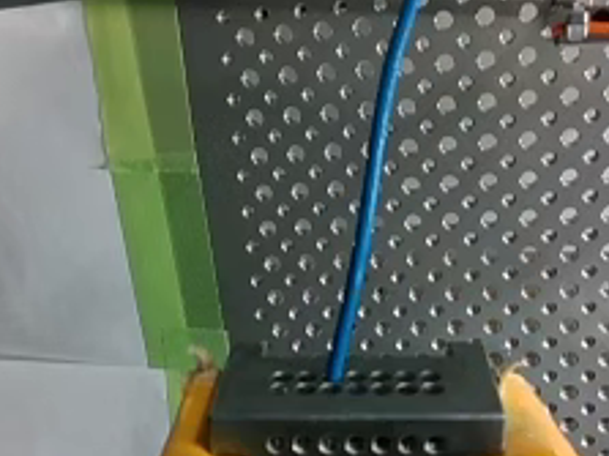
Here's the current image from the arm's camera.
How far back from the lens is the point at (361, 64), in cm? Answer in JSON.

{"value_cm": 42.2}

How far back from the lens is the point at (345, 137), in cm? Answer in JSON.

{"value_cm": 43.1}

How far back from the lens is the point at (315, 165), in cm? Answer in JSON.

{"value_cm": 43.8}

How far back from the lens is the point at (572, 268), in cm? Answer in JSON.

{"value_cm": 42.5}

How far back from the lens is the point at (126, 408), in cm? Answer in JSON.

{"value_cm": 50.4}

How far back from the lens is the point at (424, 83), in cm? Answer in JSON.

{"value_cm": 41.9}

